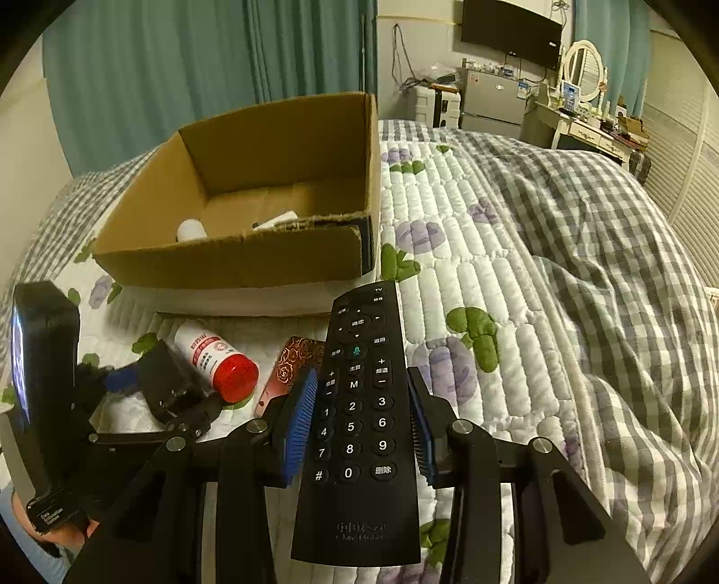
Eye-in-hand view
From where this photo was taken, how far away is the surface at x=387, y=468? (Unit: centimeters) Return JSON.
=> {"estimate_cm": 7.6}
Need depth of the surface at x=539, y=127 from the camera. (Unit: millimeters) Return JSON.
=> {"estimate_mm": 1322}
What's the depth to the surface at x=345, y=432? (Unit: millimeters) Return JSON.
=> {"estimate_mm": 89}
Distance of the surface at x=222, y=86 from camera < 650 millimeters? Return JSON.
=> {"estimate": false}
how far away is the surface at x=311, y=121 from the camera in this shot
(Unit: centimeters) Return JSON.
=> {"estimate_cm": 23.5}
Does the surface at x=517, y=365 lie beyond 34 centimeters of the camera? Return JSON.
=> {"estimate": false}
